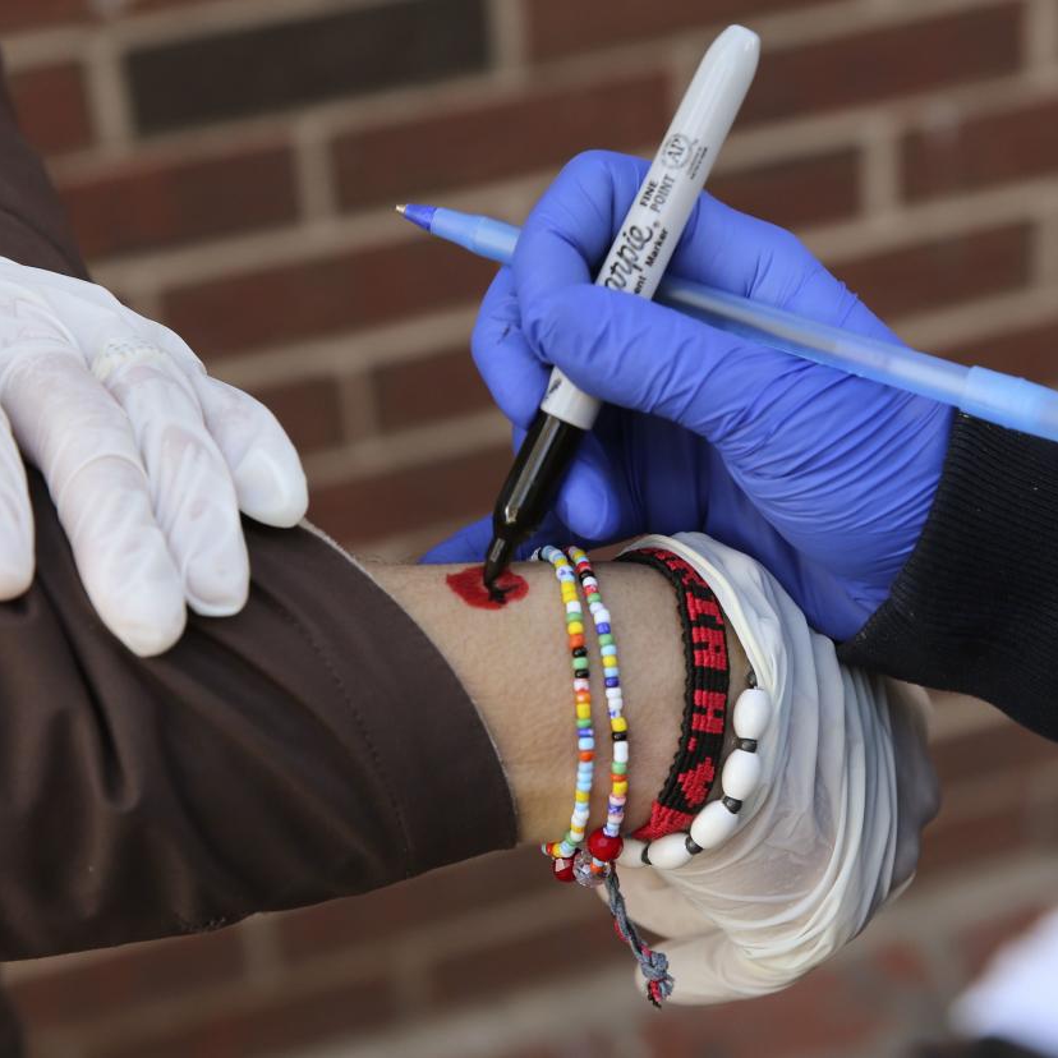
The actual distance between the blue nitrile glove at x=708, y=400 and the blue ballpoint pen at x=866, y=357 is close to 0.030 m.
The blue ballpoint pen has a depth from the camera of 0.430 m.
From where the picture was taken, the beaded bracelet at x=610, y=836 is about 0.427 m away.
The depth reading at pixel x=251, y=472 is 0.414 m.
